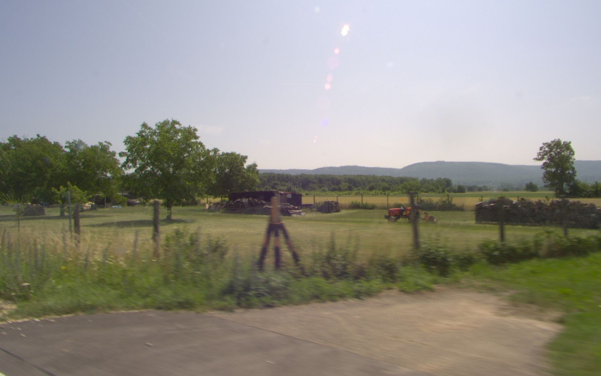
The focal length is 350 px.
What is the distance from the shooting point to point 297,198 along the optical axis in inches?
1675

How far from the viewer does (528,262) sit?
10004 mm

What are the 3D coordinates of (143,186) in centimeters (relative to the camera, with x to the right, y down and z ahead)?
(-1308, -11, 2887)

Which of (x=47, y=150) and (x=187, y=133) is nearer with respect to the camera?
(x=187, y=133)

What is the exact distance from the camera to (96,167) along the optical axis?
4125 cm

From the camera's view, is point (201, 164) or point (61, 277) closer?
point (61, 277)

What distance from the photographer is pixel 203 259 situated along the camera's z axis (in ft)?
24.4

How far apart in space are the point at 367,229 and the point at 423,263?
537 inches

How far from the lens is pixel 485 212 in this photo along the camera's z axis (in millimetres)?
24740

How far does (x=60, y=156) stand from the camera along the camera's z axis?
40219 millimetres

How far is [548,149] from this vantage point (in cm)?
7302

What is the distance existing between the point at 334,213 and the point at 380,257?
29.8 m

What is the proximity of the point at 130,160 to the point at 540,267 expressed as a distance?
29.2m

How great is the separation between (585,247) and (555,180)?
75051 millimetres

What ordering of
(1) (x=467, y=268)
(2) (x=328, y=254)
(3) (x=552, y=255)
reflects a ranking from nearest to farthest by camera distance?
(2) (x=328, y=254), (1) (x=467, y=268), (3) (x=552, y=255)

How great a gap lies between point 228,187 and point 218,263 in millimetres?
42506

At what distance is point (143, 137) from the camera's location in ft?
95.8

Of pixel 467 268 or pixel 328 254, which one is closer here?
pixel 328 254

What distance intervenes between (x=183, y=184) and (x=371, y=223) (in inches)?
628

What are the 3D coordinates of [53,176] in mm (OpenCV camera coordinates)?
(-28665, -1230, 40241)

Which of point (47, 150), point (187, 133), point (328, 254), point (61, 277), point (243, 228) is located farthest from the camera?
point (47, 150)

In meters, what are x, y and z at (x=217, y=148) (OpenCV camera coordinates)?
(-7.83, -3.57, 32.83)

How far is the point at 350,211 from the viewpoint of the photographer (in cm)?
4095
